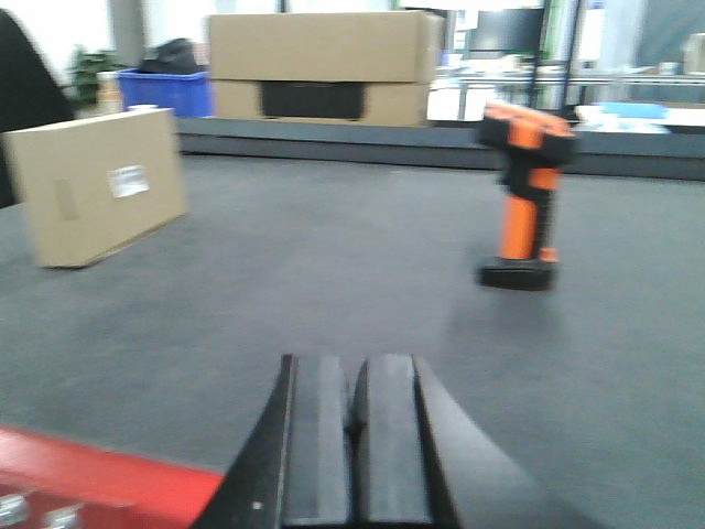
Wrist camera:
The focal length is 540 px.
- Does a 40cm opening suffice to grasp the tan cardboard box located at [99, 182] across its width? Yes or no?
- yes
